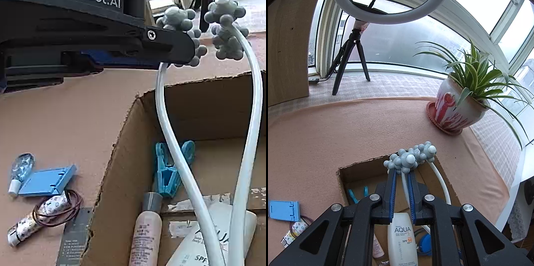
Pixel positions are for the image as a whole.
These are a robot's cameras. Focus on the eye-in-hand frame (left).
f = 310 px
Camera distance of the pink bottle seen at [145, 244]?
8 inches.
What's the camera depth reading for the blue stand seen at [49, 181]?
13 inches.
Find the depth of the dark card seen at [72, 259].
10 inches.
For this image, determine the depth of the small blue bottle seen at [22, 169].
14 inches.
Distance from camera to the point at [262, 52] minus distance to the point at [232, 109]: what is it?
4 inches.
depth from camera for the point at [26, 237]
11 inches.
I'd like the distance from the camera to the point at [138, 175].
10 inches.
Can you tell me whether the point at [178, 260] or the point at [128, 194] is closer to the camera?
The point at [178, 260].
